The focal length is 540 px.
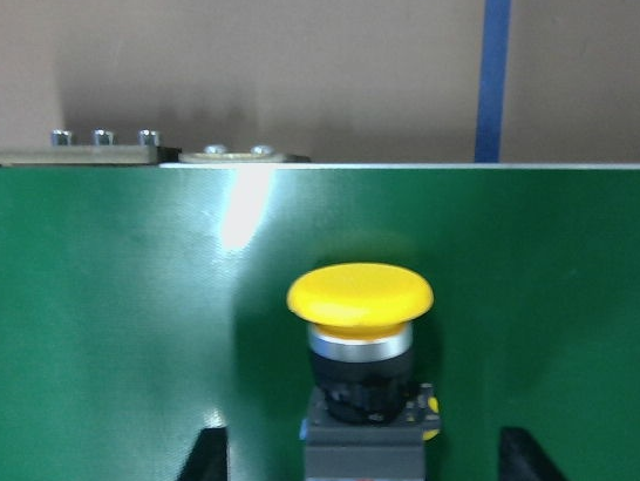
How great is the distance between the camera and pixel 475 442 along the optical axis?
0.175 m

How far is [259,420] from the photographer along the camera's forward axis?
0.590ft

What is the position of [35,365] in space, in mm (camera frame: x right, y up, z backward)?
(-96, -42, -183)

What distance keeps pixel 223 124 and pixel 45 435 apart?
0.448ft

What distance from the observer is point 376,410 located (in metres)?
0.152

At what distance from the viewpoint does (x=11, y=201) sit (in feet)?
0.571

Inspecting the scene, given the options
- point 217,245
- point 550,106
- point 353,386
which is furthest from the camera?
point 550,106

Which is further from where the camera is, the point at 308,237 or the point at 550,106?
the point at 550,106

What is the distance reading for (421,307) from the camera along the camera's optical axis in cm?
15.0

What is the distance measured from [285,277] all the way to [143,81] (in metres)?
0.120

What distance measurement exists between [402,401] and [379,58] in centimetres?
13.9

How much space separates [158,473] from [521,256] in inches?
5.52

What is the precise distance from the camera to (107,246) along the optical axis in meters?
0.174

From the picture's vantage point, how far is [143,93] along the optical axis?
0.235 metres

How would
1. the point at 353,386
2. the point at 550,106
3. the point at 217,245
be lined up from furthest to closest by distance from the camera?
the point at 550,106 > the point at 217,245 > the point at 353,386

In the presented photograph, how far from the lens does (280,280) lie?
172 millimetres

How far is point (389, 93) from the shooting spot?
0.226 m

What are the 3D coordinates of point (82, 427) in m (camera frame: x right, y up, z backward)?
(-0.081, -0.064, -0.186)

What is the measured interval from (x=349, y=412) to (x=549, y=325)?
0.068m

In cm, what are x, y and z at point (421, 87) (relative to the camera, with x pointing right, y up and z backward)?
(4.2, 6.3, -22.4)

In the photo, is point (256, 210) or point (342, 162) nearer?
point (256, 210)

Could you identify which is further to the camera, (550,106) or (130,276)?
(550,106)

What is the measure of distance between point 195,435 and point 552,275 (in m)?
0.127
